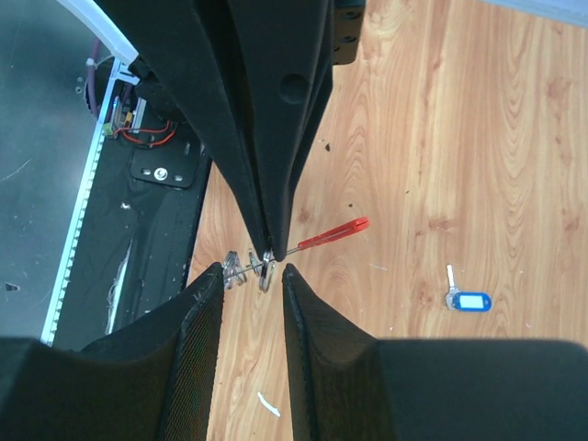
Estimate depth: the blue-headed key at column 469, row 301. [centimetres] 47.7 cm.
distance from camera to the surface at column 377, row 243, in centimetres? 47.1 cm.
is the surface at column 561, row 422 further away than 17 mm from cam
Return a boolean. True
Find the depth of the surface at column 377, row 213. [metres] 0.477 m.
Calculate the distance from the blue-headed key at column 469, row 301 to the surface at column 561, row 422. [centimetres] 49.0 cm.
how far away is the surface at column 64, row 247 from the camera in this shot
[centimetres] 40.2 cm.
